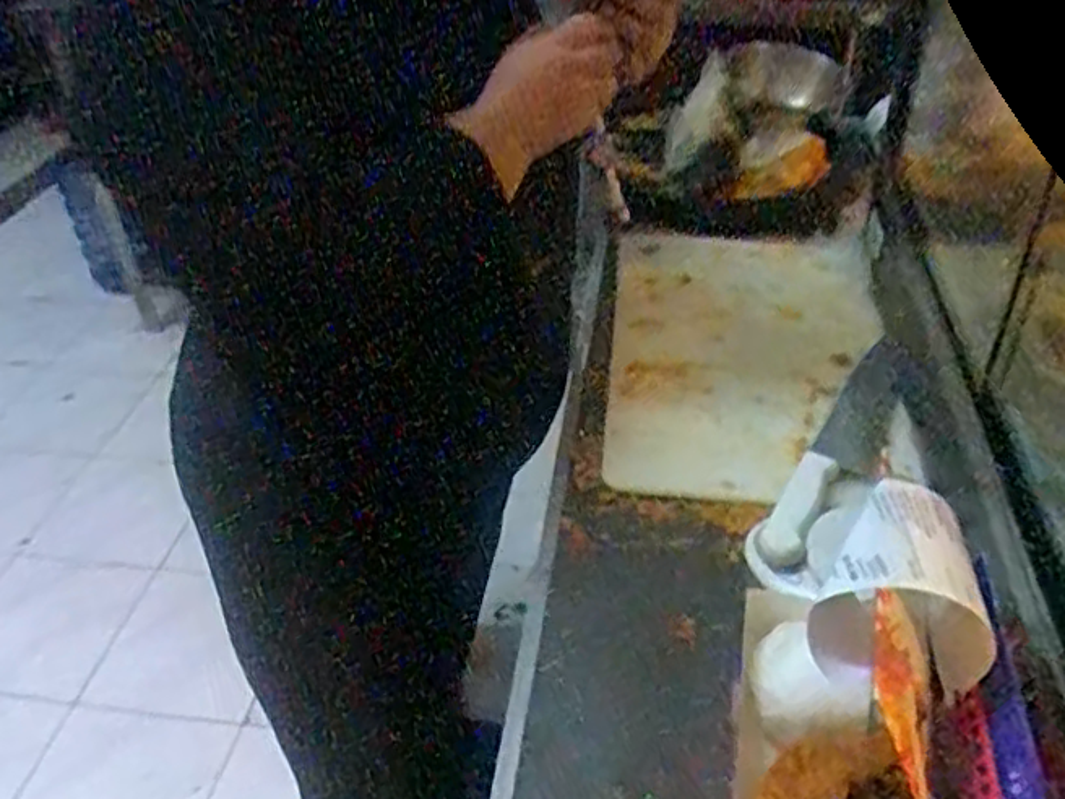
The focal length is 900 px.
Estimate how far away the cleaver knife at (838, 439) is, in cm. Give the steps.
Edge pixels: (901, 353), (774, 570)
True span across the view: about 22.2 cm
Span in the image = sqrt((901 - 774)^2 + (570 - 353)^2) = 251 px
Depth = focal length * true span / span in the image = 900 * 22.2 / 251 = 79.6 cm
